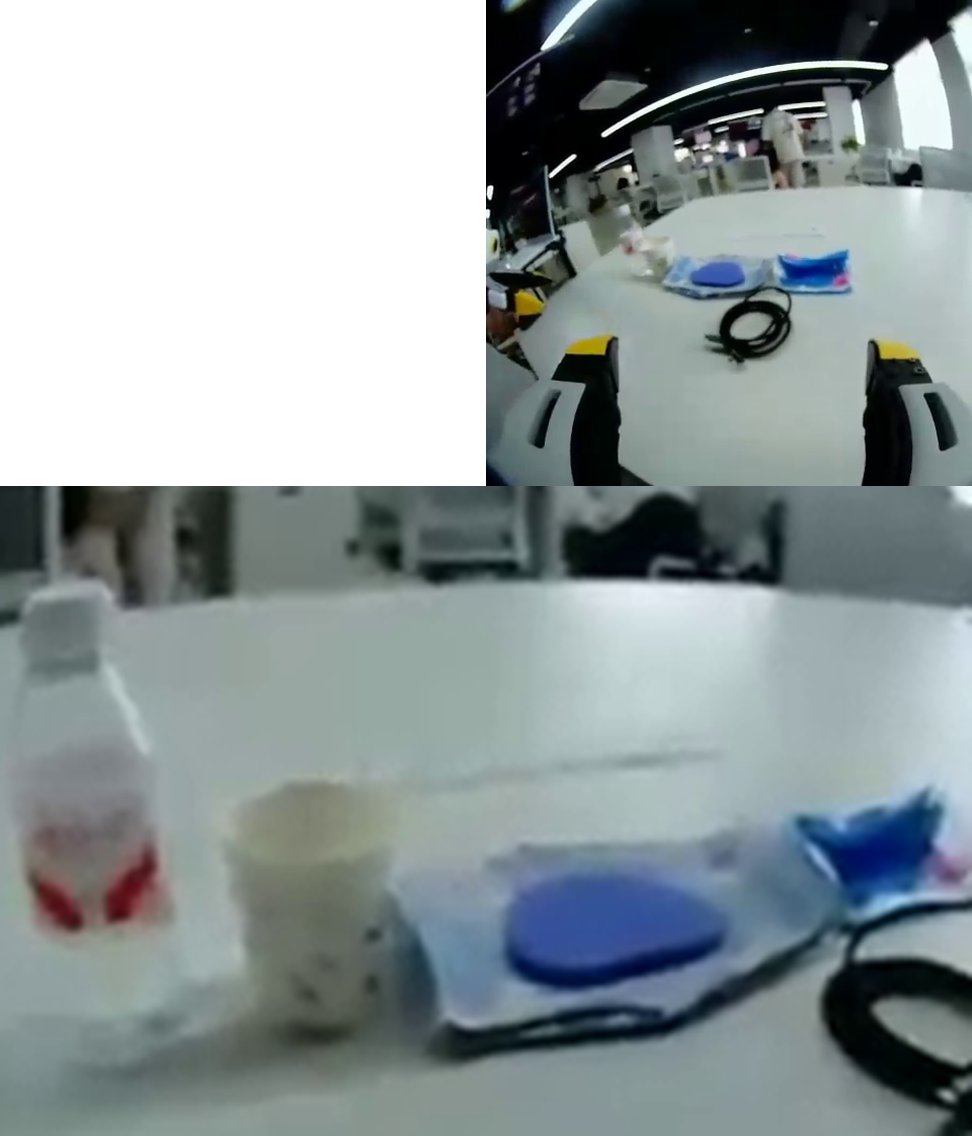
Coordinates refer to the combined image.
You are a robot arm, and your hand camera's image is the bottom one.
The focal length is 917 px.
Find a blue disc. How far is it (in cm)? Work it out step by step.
Position in the image: (612, 922)
Edges: (505, 927), (729, 927)
Span in pixels = 729 - 505 = 224 px
Actual span ~ 10.7 cm
Distance from the camera = focal length * actual span / span in pixels = 917 * 10.7 / 224 = 43.8 cm
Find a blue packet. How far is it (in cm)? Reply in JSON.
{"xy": [884, 849], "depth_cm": 49.5}
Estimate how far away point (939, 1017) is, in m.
0.392
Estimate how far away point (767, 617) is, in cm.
110.7
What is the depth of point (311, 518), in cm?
292.4
